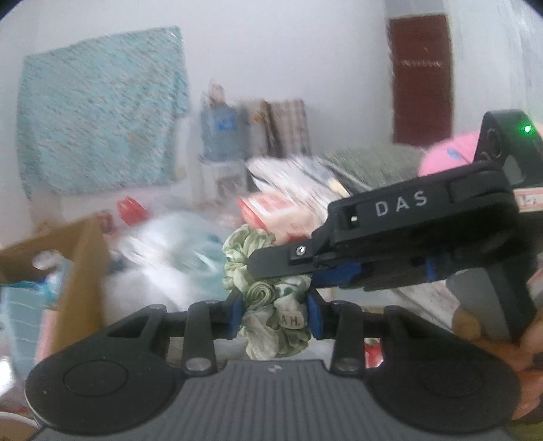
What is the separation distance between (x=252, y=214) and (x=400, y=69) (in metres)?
2.750

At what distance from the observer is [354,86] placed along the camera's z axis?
208.4cm

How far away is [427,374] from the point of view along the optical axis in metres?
0.051

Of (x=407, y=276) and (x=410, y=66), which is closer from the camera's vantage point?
(x=407, y=276)

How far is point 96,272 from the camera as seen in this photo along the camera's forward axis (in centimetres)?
30.2

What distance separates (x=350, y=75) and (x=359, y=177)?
6.543 feet

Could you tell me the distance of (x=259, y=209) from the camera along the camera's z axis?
0.502 m

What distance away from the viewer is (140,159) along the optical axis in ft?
5.149

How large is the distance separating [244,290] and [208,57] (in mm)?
1921

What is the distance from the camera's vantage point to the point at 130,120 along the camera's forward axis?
1.426 metres

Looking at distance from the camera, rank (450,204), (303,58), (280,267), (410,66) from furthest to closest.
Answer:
(410,66) > (303,58) > (280,267) > (450,204)

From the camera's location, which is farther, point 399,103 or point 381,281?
point 399,103

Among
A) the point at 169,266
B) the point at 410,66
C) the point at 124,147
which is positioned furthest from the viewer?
the point at 410,66

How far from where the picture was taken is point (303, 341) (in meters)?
0.131

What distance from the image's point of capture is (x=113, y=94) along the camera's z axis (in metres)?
1.285

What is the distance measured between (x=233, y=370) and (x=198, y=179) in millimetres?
1929

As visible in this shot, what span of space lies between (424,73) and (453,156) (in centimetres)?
224.8

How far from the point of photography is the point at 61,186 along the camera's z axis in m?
1.308

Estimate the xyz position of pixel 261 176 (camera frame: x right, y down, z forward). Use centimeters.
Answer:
(-3.5, -14.9, 66.3)

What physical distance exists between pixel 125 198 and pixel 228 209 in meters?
1.371

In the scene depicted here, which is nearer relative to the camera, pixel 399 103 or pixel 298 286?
pixel 298 286

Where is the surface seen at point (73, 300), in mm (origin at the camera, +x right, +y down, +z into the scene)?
(-214, 72, 203)

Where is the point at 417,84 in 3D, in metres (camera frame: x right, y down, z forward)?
(1.498, -1.550, 2.027)
